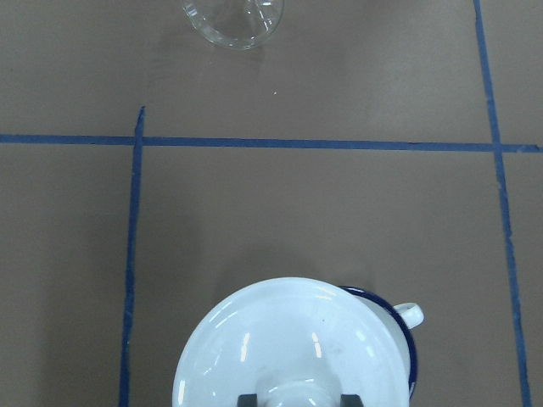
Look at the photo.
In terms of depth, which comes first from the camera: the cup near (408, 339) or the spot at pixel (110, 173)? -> cup near (408, 339)
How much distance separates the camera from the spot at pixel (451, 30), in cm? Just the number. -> 46.9
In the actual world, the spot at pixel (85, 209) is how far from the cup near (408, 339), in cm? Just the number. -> 33.3
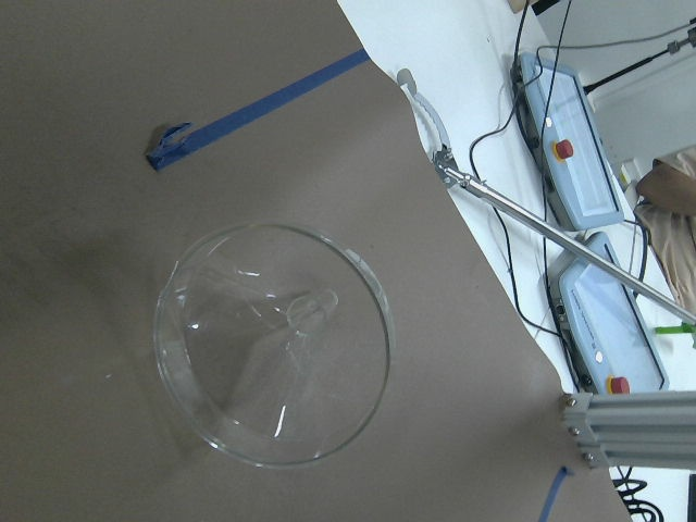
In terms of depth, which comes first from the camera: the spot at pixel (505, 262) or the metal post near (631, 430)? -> metal post near (631, 430)
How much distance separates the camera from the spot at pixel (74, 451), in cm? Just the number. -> 21.2
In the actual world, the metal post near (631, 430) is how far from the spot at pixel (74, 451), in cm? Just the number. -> 42.7
